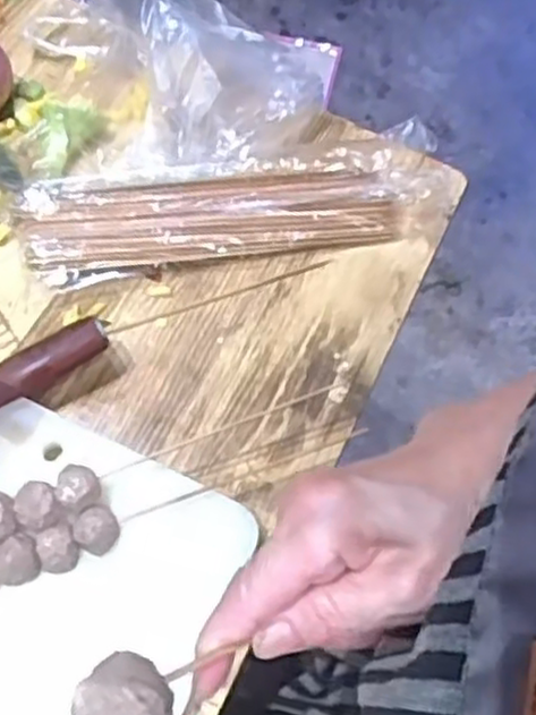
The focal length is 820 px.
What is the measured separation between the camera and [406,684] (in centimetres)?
24.8

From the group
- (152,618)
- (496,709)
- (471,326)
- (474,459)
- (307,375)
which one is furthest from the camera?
(471,326)

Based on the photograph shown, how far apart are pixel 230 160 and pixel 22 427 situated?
0.845 ft

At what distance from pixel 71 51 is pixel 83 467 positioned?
0.361 meters

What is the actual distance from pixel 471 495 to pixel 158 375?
358 millimetres

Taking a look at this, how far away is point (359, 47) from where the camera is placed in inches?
58.91

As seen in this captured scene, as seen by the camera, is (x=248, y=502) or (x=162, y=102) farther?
(x=162, y=102)

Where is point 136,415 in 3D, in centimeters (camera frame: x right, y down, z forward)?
(-9.4, 4.0, 58.9)

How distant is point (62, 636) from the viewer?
0.525m

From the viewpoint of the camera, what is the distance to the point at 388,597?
0.906 feet

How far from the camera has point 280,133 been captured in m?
0.663

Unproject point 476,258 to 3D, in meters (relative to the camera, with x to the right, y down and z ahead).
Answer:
(0.357, -0.171, 1.417)

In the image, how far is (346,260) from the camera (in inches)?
25.72

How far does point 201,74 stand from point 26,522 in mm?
344

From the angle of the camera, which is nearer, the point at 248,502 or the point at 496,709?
the point at 496,709

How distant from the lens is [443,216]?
2.210ft

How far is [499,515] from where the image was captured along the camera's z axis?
0.248 meters

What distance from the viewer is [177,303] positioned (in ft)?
2.048

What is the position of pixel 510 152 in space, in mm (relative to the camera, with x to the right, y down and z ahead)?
(454, -385, 1526)

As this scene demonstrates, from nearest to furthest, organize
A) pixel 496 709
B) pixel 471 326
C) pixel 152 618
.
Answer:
pixel 496 709 < pixel 152 618 < pixel 471 326

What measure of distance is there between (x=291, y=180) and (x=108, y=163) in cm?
14.8

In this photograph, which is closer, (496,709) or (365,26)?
(496,709)

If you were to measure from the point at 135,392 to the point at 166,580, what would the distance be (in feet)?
0.432
